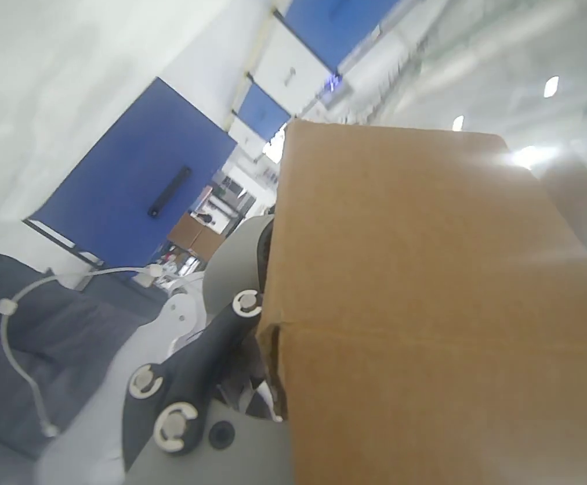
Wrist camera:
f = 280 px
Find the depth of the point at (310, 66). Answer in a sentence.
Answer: The estimated depth of the point at (310, 66) from the camera is 369.4 centimeters.
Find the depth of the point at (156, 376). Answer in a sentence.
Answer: The estimated depth of the point at (156, 376) from the camera is 7.1 centimeters.
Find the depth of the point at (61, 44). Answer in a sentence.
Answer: The estimated depth of the point at (61, 44) from the camera is 25.8 centimeters.
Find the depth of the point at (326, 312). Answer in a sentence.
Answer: The estimated depth of the point at (326, 312) from the camera is 6.3 centimeters.
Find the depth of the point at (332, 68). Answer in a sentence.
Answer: The estimated depth of the point at (332, 68) from the camera is 350.4 centimeters.
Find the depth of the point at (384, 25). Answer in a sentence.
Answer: The estimated depth of the point at (384, 25) from the camera is 275.6 centimeters.
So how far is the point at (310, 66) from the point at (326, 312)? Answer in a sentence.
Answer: As the crow flies, the point at (310, 66) to the point at (326, 312) is 435.1 centimeters.
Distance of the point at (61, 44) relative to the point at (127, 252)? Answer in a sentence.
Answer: The vector from the point at (127, 252) to the point at (61, 44) has a length of 40.4 centimeters.
